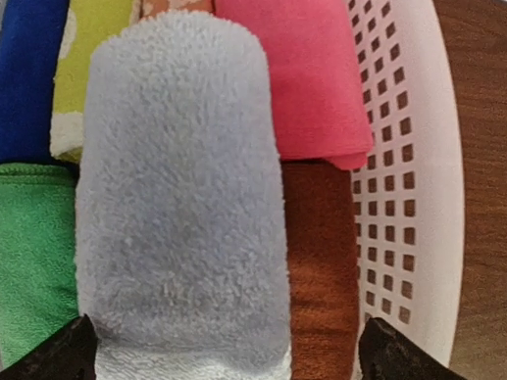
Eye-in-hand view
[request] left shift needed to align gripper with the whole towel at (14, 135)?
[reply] Yes
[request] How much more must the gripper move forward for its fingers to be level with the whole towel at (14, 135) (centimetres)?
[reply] About 8.1 cm
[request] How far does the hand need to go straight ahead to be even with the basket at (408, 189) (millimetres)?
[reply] About 32 mm
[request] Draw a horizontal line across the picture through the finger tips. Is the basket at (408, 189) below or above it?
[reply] Above
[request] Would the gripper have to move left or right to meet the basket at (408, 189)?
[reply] Right
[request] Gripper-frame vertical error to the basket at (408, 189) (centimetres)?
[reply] Up 3.6 cm
